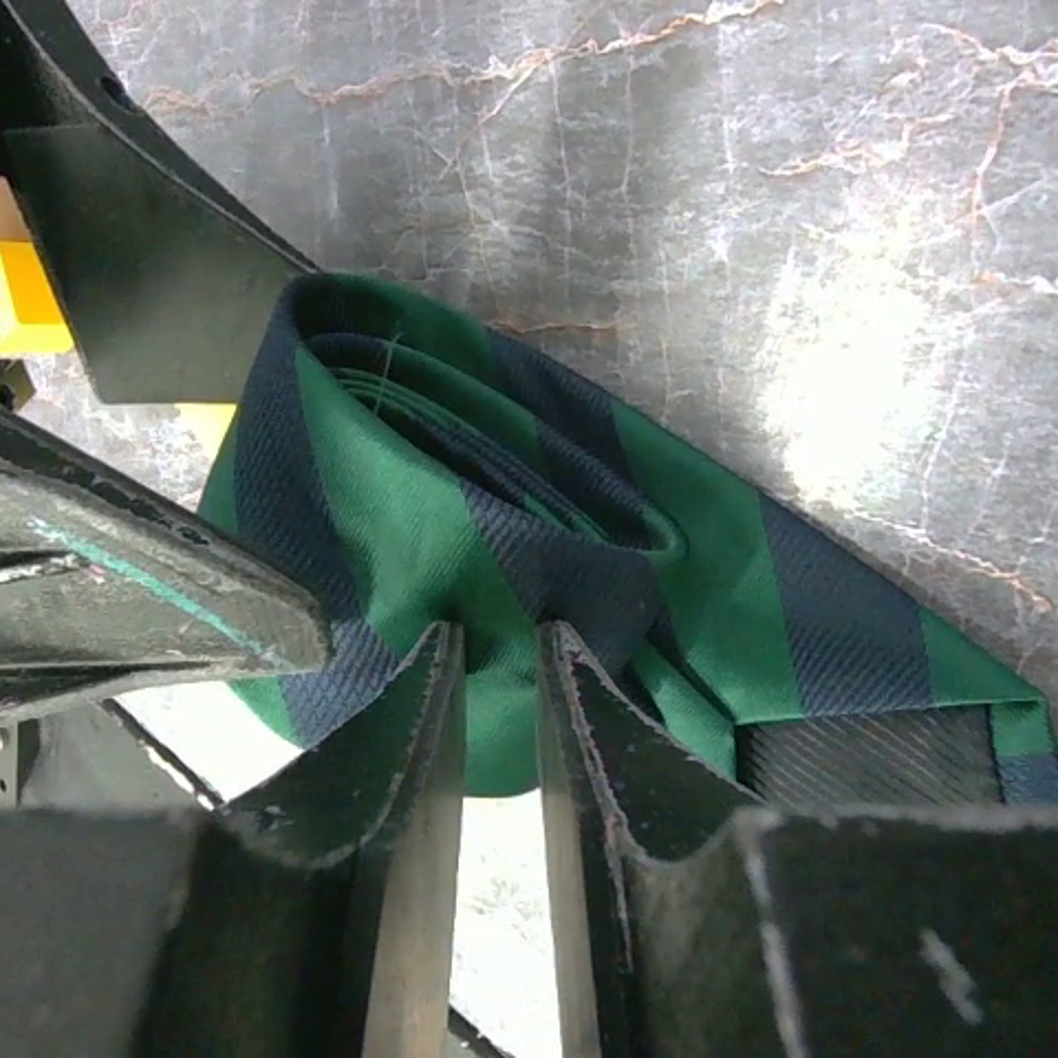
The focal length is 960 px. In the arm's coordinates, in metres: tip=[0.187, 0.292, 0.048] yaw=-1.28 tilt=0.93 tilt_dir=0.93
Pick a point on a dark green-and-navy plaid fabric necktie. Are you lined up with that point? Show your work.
Dark green-and-navy plaid fabric necktie: at (441, 479)
Where the gripper would land if lowered vertically: (500, 639)
Gap right in the picture ≈ 0.000 m
Gap up in the picture ≈ 0.026 m
Picture right, in the arm's axes = (cos(yaw), sin(yaw)) = (cos(-1.28), sin(-1.28)) = (0.287, -0.958)
Picture up, in the arm's axes = (-sin(yaw), cos(yaw)) = (0.958, 0.287)
Move = gap right * picture right + gap up * picture up = 0.000 * (0.287, -0.958) + 0.026 * (0.958, 0.287) = (0.025, 0.007) m
Target = tip + move = (0.187, 0.292) + (0.025, 0.007) = (0.212, 0.299) m
Distance to move = sqrt(0.025^2 + 0.007^2) = 0.026 m
Lined up (within 0.02 m)? 0.026 >= 0.02, so no
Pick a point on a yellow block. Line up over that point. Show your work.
Yellow block: at (5, 281)
Where the gripper would land if lowered vertically: (500, 639)
Gap right in the picture ≈ -0.192 m
Gap up in the picture ≈ 0.064 m
Picture right, in the arm's axes = (cos(yaw), sin(yaw)) = (cos(-1.28), sin(-1.28)) = (0.287, -0.958)
Picture up, in the arm's axes = (-sin(yaw), cos(yaw)) = (0.958, 0.287)
Move = gap right * picture right + gap up * picture up = -0.192 * (0.287, -0.958) + 0.064 * (0.958, 0.287) = (0.006, 0.202) m
Target = tip + move = (0.187, 0.292) + (0.006, 0.202) = (0.193, 0.494) m
Distance to move = sqrt(0.006^2 + 0.202^2) = 0.202 m
Lined up to begin with (within 0.02 m)? 0.202 >= 0.02, so no
